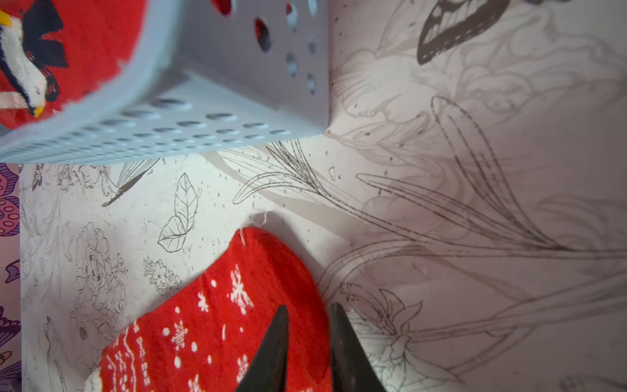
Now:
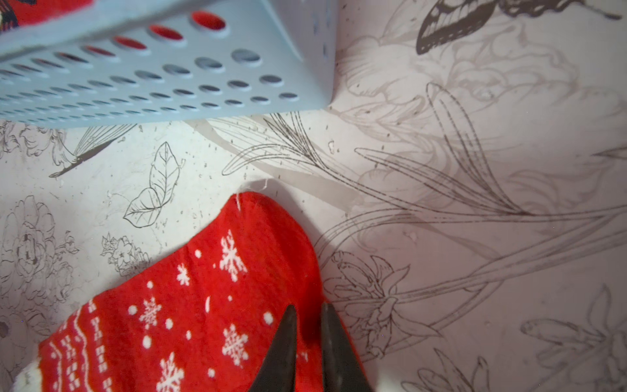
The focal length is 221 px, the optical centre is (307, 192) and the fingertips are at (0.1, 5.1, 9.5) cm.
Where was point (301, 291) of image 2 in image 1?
[308, 325]
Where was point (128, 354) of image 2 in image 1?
[164, 372]
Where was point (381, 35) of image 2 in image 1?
[377, 47]
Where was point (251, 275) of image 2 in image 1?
[257, 310]
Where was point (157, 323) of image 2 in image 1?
[184, 345]
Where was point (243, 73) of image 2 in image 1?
[224, 124]
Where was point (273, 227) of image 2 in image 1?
[274, 264]
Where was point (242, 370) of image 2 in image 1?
out of view
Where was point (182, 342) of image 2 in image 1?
[205, 366]
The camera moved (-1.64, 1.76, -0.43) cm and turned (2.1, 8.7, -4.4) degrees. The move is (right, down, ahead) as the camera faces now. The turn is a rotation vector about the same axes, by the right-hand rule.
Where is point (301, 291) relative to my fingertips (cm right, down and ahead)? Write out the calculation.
In image 1: (308, 325)
Lens distortion: small
Without the rotation = (308, 325) rotated by (-2.1, -8.7, 4.4) degrees = (263, 337)
Parallax in y = 337 - 291 = 46 px
Pixels from centre = 337 - 192 = 145 px
Depth = (focal length · move down - pixels from centre · move ahead) / parallax = (221 · 1.76 - 145 · (-0.43)) / 46 = (388.96 - (-62.35)) / 46 = 451.31 / 46 = 9.8 cm
Right of the camera ≈ -0.3 cm
Down from the camera ≈ 4.1 cm
From the fingertips = (right, down, depth) - fingertips = (-0.3, 4.1, 9.8) - (0.1, 5.1, 9.5) = (-0.4, -1.0, 0.3) cm
Would the fingertips close on that exact spot? maybe
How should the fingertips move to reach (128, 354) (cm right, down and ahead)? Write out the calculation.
In image 1: (164, 372)
Lens distortion: small, but non-square pixels can throw off triangulation
Depth by eye ≈ 12.7 cm
Right of the camera ≈ -10.3 cm
Down from the camera ≈ 8.7 cm
From the fingertips = (right, down, depth) - fingertips = (-10.3, 8.7, 12.7) - (0.1, 5.1, 9.5) = (-10.4, 3.6, 3.2) cm
Would the fingertips close on that exact spot? no
